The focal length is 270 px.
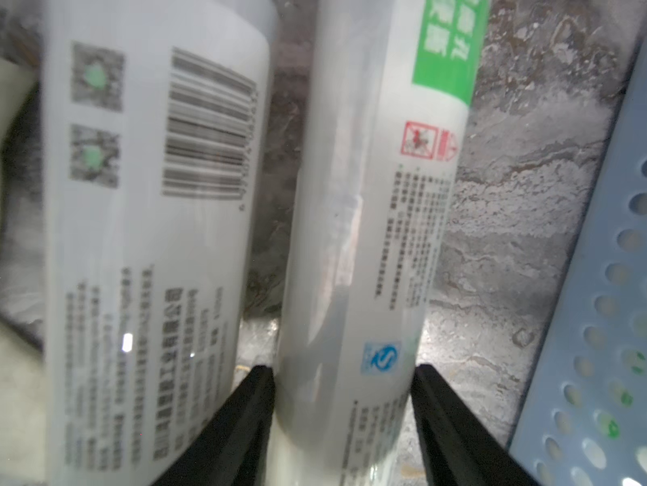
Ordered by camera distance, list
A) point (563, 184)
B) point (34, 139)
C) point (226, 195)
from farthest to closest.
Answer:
point (563, 184)
point (34, 139)
point (226, 195)

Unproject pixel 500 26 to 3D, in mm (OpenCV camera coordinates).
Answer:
(70, -79, 97)

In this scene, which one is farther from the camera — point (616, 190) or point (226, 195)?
point (616, 190)

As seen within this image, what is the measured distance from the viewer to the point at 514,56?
101 millimetres

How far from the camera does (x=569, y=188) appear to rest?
0.118m

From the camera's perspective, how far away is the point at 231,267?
0.244 feet

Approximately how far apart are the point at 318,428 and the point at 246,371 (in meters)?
0.053

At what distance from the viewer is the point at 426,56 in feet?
0.197

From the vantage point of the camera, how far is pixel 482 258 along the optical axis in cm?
12.3

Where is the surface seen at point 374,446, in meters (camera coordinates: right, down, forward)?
(0.016, 0.057, 0.084)

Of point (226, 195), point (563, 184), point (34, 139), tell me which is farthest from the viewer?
point (563, 184)

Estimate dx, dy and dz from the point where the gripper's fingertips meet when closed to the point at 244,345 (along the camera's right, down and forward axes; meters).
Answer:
(-0.041, -0.006, 0.024)

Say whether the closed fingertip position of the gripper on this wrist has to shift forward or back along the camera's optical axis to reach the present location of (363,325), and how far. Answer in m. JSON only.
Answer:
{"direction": "back", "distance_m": 0.024}

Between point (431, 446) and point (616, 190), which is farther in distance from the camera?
point (616, 190)

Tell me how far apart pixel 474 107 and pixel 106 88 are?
117 millimetres

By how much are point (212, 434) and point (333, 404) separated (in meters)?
0.031

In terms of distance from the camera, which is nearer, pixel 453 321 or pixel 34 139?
pixel 34 139

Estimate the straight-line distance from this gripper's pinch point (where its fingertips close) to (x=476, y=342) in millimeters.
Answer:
80

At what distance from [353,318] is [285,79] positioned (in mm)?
79

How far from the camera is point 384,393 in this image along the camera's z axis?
8.0 cm

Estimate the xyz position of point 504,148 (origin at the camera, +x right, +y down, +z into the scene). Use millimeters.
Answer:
(79, -38, 110)

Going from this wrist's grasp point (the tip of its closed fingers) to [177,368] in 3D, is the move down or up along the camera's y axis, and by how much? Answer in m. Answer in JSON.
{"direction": "up", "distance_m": 0.018}

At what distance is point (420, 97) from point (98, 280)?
8.0 cm

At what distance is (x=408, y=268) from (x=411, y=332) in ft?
0.065

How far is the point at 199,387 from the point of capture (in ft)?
0.247

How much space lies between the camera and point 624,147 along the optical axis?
10.4 centimetres

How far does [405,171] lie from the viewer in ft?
0.215
